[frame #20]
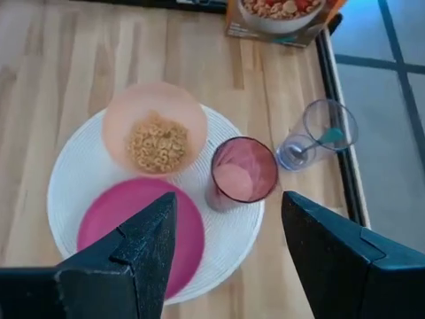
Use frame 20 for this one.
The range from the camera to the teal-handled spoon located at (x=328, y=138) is 46.0 cm.
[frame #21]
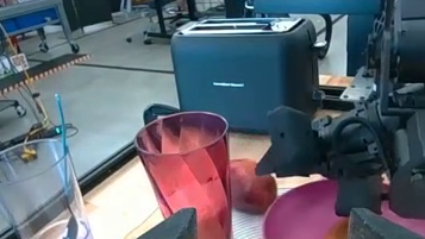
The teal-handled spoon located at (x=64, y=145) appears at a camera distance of 41.1 cm.
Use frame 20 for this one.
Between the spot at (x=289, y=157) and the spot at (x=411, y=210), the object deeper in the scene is the spot at (x=411, y=210).
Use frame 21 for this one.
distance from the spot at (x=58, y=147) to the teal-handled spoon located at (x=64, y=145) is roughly 1.5 cm
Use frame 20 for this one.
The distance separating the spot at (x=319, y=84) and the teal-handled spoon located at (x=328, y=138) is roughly 24.4 cm.
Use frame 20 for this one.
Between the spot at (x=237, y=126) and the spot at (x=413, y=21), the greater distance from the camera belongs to the spot at (x=413, y=21).
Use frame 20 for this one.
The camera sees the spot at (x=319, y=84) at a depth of 65.4 cm.
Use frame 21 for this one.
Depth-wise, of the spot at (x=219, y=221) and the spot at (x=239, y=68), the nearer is the spot at (x=219, y=221).
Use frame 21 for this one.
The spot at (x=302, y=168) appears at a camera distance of 36.6 cm.
